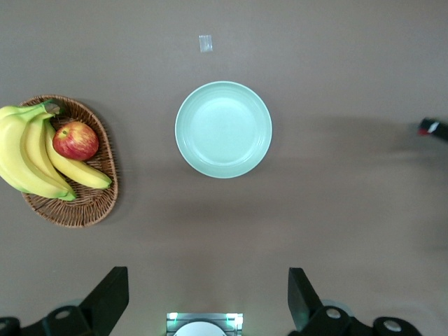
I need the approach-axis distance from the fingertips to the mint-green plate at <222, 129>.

16.5 inches

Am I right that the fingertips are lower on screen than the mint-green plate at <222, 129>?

yes

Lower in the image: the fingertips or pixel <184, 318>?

pixel <184, 318>

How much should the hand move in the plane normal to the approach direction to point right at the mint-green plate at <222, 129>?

right by 0.1 inches, up by 4.5 inches

